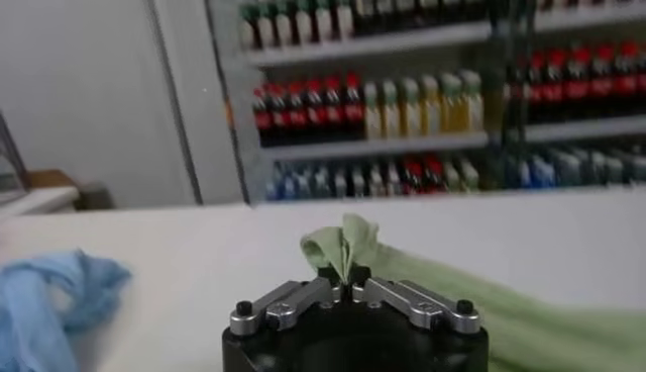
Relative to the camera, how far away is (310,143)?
1296mm

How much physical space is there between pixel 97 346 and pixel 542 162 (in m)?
1.455

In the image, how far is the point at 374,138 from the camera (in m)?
1.261

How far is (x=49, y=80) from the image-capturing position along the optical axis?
2.031 metres

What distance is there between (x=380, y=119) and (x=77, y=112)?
1992 mm

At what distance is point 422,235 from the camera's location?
1.544ft

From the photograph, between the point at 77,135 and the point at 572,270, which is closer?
the point at 572,270

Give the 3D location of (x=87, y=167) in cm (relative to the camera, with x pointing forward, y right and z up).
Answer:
(221.9, -161.5, 14.9)

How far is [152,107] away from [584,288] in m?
2.223

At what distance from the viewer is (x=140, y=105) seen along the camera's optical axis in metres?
2.023

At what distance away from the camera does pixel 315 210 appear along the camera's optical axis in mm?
581

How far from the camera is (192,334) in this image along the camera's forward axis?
34.3 centimetres

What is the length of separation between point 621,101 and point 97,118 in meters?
2.650

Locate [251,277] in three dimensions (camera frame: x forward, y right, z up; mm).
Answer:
(424, -95, -112)

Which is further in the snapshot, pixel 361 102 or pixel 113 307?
pixel 361 102

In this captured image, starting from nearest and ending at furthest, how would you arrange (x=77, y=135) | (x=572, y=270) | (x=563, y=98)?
(x=572, y=270), (x=563, y=98), (x=77, y=135)

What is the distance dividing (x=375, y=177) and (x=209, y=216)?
842 mm

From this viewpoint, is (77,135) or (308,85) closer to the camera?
(308,85)

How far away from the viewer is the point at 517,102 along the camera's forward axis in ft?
3.455

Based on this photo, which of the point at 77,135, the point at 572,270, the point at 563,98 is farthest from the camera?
the point at 77,135

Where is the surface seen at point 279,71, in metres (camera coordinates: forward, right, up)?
(1.522, -0.217, 0.542)

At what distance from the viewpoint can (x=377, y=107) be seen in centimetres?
122.8

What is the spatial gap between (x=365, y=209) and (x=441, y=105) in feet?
2.662
